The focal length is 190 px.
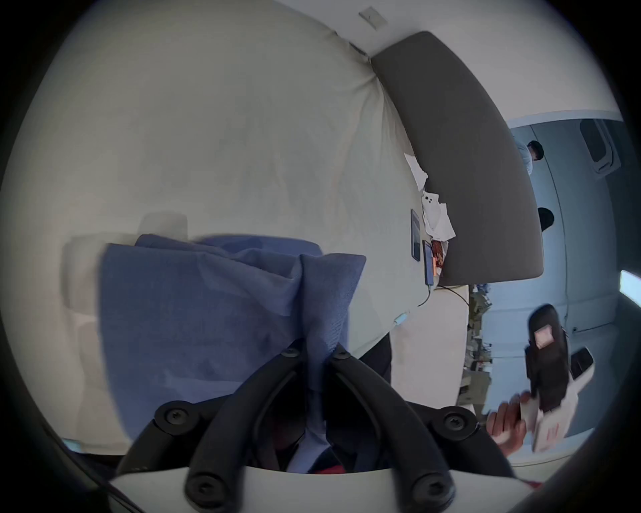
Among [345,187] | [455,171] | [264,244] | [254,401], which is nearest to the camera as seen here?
[254,401]

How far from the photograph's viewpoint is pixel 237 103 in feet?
0.670

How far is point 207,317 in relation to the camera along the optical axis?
5.65 inches

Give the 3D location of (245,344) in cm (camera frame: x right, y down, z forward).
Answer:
(-7.1, 8.2, 15.7)

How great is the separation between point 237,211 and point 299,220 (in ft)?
0.294

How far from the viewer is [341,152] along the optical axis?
1.157 ft

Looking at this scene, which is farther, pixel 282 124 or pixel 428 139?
pixel 428 139

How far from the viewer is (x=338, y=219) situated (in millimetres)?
318

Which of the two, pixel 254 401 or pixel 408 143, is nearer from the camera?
pixel 254 401

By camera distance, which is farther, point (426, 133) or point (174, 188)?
point (426, 133)

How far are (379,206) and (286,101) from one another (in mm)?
305

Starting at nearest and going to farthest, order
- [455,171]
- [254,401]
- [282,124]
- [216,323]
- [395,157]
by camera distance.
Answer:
[254,401]
[216,323]
[282,124]
[395,157]
[455,171]

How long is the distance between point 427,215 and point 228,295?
758 millimetres

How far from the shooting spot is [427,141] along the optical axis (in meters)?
0.687

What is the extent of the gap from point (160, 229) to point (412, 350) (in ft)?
3.847

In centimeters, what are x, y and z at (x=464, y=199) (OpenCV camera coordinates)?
(59.0, -24.0, 61.5)

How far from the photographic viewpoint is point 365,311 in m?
0.339

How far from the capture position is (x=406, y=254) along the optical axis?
1.633ft

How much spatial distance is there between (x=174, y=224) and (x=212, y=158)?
92 millimetres

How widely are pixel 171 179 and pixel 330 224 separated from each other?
0.233m

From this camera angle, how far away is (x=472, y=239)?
24.10 inches

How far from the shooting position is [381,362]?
0.332 meters

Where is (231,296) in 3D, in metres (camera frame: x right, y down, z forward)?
(-0.078, 0.034, 0.151)
